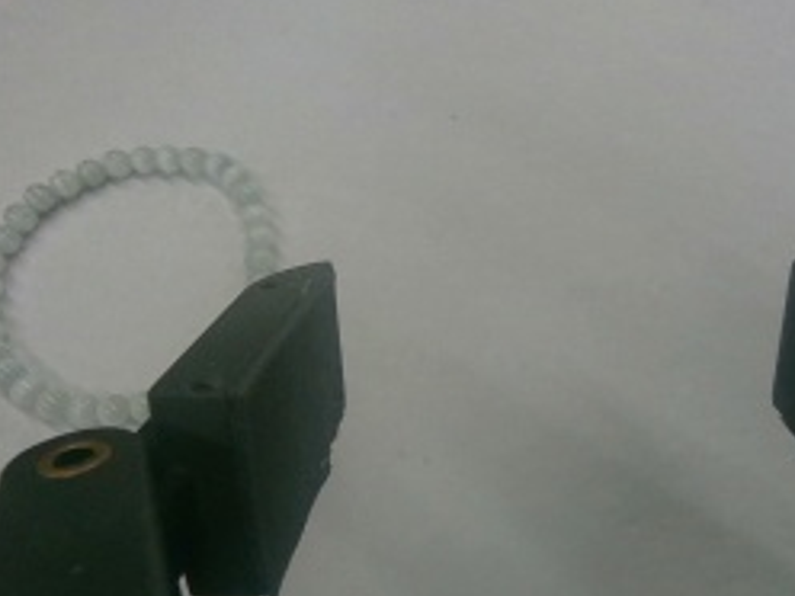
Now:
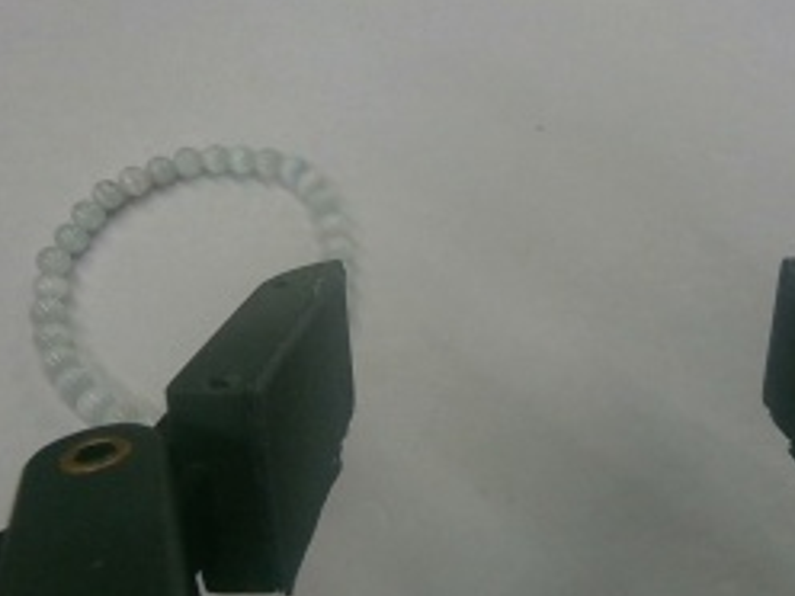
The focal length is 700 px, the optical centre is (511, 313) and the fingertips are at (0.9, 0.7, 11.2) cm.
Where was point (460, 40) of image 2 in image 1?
[382, 41]
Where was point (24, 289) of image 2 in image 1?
out of view
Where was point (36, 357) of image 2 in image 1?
out of view
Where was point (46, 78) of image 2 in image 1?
out of view
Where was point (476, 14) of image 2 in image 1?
[399, 16]
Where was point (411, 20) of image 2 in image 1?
[335, 24]
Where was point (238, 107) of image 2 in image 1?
[165, 111]
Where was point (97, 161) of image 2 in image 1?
[28, 166]
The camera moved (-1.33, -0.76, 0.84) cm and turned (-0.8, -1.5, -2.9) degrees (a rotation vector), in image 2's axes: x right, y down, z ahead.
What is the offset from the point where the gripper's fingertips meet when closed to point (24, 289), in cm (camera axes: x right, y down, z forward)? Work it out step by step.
Match in image 1: out of view, so can't triangulate
Depth ≈ 13.5 cm
Right of the camera = (x − centre x) × depth / focal length = (24 − 511) × 13.5 / 700 = -9.4 cm
Down from the camera = (y − centre y) × depth / focal length = (289 − 313) × 13.5 / 700 = -0.5 cm
From the fingertips = (right, down, depth) − fingertips = (-9.4, -0.5, 13.5) − (0.9, 0.7, 11.2) = (-10.3, -1.2, 2.3) cm
Is that point where the fingertips would close? no
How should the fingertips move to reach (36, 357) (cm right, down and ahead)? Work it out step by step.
Match in image 1: out of view, so can't triangulate
Depth ≈ 12.9 cm
Right of the camera = (x − centre x) × depth / focal length = (36 − 511) × 12.9 / 700 = -8.8 cm
Down from the camera = (y − centre y) × depth / focal length = (357 − 313) × 12.9 / 700 = 0.8 cm
From the fingertips = (right, down, depth) − fingertips = (-8.8, 0.8, 12.9) − (0.9, 0.7, 11.2) = (-9.7, 0.1, 1.7) cm
Is that point where the fingertips would close? no
